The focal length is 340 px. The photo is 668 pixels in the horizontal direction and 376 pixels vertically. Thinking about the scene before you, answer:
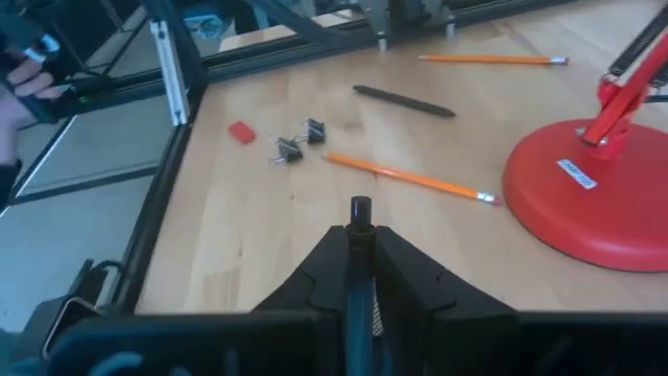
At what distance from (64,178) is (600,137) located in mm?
2324

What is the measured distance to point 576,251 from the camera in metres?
0.244

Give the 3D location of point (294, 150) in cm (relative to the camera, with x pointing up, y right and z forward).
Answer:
(4.3, -4.6, 38.9)

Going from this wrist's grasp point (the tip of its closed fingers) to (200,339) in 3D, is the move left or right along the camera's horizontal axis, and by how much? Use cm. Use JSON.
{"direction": "left", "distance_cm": 2.5}

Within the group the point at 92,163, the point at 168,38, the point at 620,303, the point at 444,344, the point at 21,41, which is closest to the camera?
the point at 444,344

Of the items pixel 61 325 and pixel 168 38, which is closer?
pixel 61 325

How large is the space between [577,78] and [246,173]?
403mm

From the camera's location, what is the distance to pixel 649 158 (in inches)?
10.69

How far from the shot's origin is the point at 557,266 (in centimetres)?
24.9

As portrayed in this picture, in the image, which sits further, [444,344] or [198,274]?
[198,274]

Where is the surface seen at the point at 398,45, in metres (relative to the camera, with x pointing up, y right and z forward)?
(0.229, 0.100, 0.545)

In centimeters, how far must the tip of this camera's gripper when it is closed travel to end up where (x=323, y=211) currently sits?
22.0

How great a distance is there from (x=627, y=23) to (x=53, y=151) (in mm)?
2666

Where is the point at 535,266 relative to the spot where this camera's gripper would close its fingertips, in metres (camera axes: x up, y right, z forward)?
(-0.039, 0.138, 0.143)

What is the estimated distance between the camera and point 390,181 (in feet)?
1.115

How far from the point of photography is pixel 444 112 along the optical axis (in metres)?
0.393

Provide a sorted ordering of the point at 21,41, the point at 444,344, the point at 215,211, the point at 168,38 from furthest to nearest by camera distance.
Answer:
1. the point at 168,38
2. the point at 21,41
3. the point at 215,211
4. the point at 444,344

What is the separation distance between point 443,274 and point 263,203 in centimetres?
29.4

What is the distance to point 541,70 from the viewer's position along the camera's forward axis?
0.427 metres

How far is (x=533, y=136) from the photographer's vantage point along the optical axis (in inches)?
12.30

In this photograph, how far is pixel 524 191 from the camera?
272 mm

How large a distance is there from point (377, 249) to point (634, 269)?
24.3cm

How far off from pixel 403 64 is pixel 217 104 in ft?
0.925

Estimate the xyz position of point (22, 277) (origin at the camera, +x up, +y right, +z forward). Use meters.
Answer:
(-0.365, -1.296, 1.406)

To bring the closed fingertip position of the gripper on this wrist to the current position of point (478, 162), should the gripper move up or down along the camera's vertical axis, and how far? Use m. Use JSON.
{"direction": "up", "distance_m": 0.045}

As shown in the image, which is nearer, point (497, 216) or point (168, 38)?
point (497, 216)

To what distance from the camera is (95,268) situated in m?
0.281
